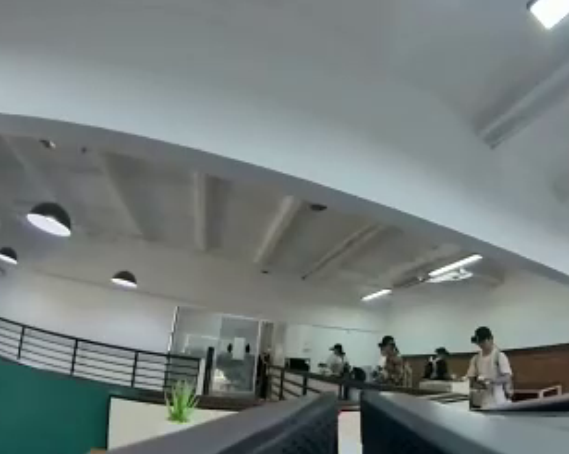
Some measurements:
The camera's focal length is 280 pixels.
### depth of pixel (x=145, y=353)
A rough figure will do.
About 551 cm.

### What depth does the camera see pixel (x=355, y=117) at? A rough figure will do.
Approximately 186 cm.

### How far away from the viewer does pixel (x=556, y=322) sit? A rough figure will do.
Looks like 291 cm.

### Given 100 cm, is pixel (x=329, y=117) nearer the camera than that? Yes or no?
No

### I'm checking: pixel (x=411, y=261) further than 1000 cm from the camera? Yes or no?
No

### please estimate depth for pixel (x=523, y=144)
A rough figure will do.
It's roughly 235 cm from the lens.

